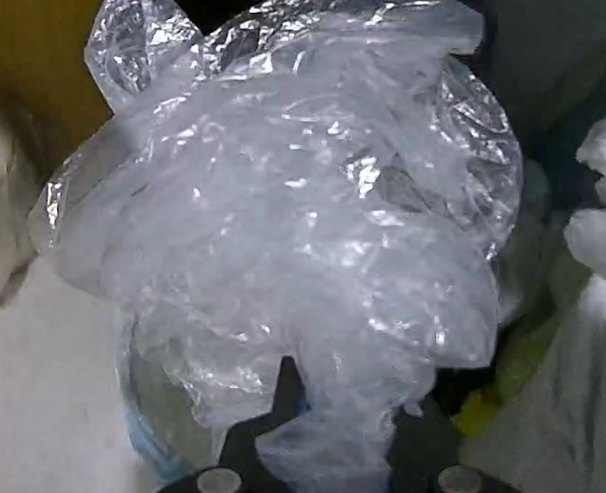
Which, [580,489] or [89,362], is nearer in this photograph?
[580,489]

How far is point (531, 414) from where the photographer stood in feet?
1.260

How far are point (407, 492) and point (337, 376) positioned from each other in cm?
2.8

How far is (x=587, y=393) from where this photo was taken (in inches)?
12.93

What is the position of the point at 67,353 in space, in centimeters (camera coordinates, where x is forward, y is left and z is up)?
(64.7, 29.6, -13.4)

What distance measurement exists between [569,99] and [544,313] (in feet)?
1.100

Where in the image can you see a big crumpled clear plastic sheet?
(303,194)

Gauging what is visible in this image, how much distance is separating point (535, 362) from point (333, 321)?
0.479m

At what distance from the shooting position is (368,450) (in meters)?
0.089

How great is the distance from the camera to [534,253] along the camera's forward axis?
54.1 cm

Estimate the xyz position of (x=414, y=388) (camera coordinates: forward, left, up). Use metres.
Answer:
(0.104, -0.021, -0.028)

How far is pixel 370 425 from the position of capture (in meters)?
0.093

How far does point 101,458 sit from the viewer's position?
60.4cm

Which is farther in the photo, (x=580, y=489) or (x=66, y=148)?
(x=66, y=148)

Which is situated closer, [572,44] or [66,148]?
[572,44]

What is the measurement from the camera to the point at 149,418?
1.284ft

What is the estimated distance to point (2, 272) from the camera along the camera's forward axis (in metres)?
0.604

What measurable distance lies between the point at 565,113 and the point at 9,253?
761mm
